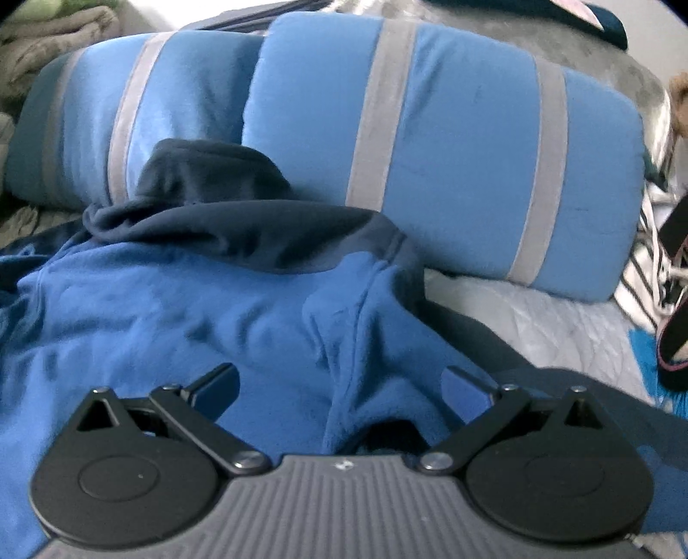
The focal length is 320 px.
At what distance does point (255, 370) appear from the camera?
229 mm

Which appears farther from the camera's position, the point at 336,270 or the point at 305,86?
the point at 305,86

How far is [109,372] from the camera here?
194 millimetres

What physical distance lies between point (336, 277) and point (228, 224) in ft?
0.399

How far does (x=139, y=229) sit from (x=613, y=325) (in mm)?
600

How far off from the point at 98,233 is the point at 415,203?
0.387 m

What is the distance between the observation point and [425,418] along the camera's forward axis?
0.164 metres

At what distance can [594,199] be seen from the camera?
30.2cm

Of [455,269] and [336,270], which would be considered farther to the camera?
[455,269]

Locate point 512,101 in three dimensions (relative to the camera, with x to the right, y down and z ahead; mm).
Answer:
(200, -227, 288)

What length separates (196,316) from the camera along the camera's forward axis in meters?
0.267

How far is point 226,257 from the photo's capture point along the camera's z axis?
319 mm

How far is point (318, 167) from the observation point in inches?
13.94

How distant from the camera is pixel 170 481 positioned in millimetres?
45

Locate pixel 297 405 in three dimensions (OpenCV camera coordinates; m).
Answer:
(-0.030, 0.073, 0.201)

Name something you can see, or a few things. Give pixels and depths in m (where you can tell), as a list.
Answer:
- navy collar (215, 181): 0.292 m
- dark strap (674, 333)

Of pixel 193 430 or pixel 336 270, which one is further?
pixel 336 270

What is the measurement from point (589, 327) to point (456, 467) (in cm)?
39.7
